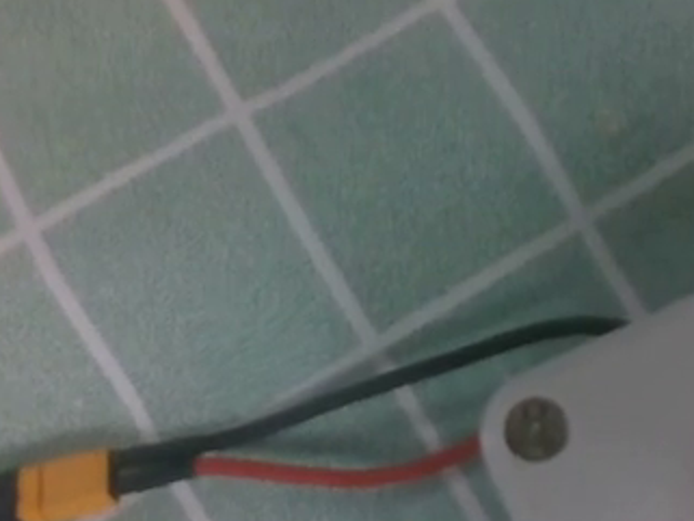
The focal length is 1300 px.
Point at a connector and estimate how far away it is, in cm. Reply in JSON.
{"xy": [76, 496], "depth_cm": 22.0}
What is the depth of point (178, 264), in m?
0.23
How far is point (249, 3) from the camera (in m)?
0.23
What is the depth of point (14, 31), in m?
0.24
